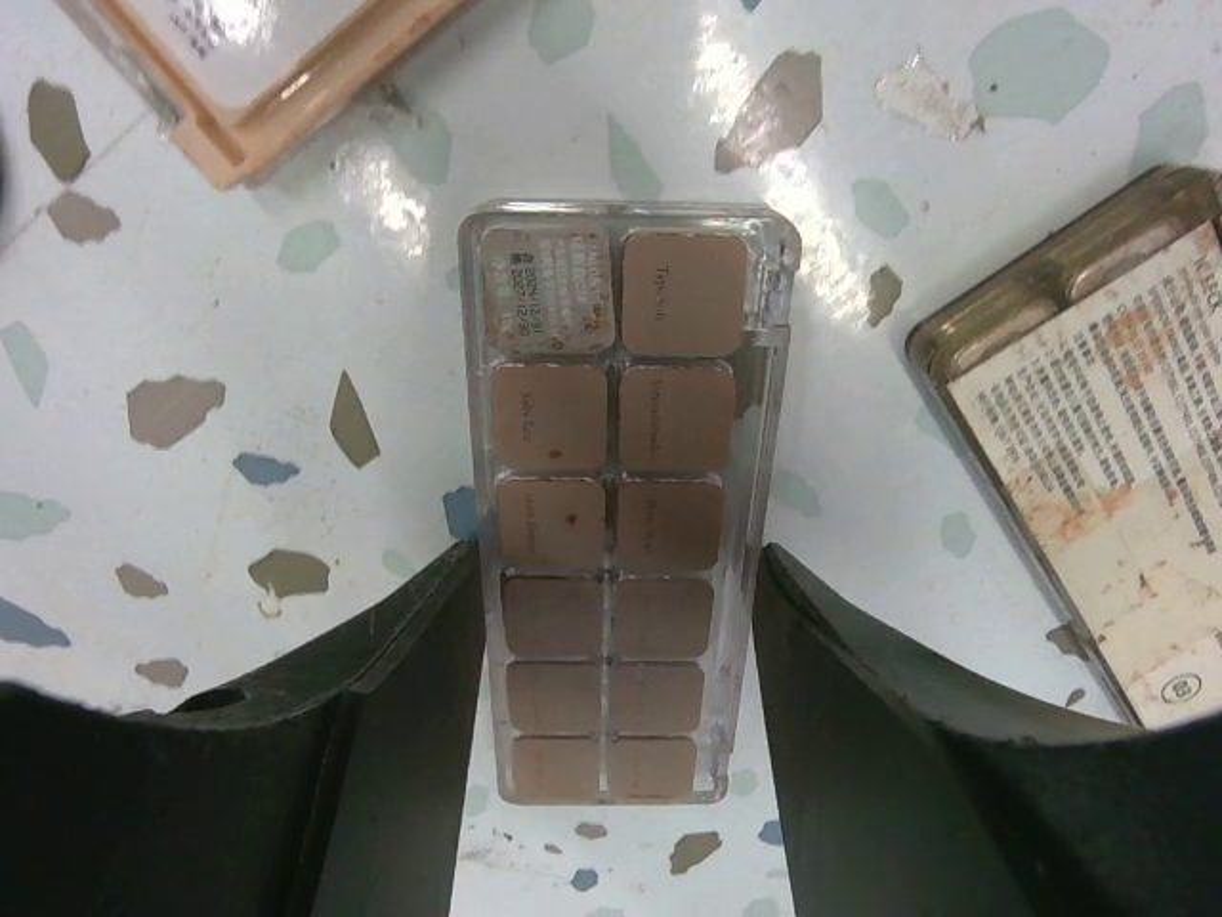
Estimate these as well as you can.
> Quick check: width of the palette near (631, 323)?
52 mm
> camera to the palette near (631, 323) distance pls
117 mm
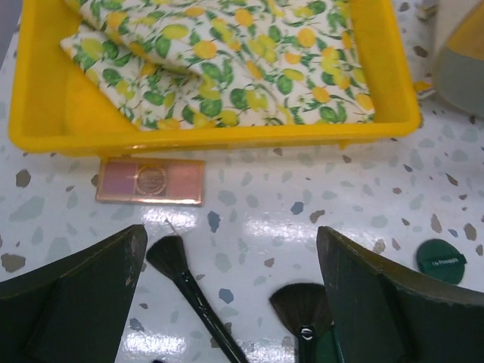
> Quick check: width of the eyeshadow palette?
47 mm
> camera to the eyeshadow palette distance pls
299 mm
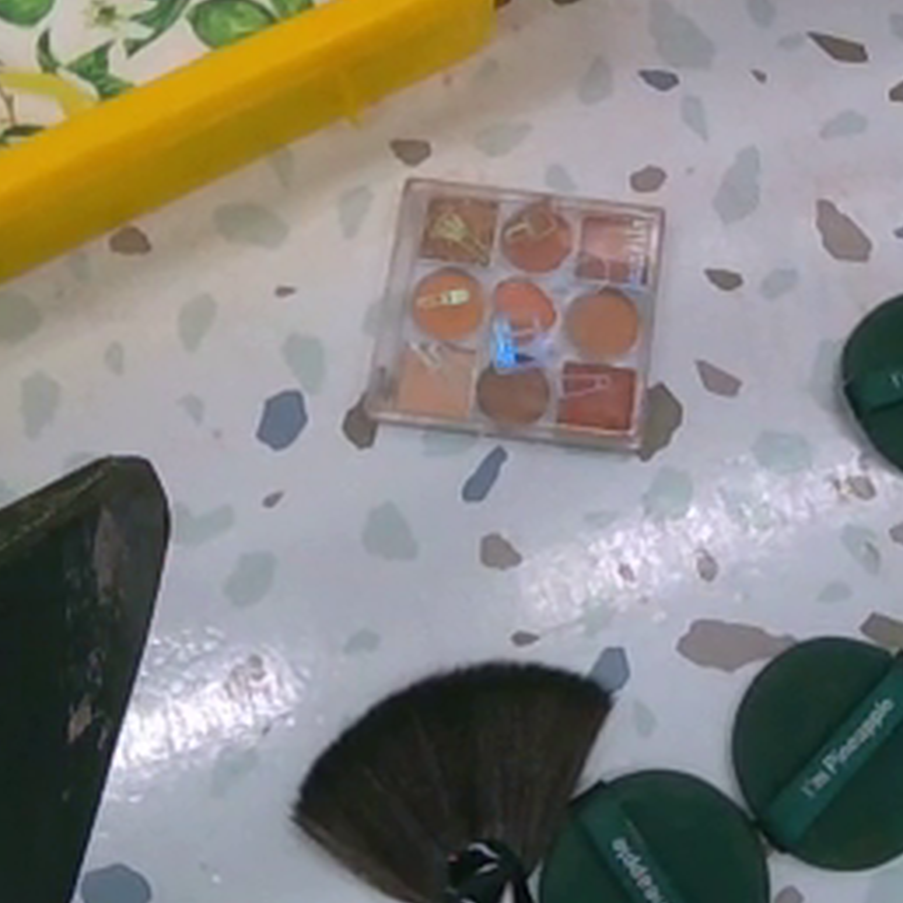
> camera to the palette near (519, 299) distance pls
357 mm
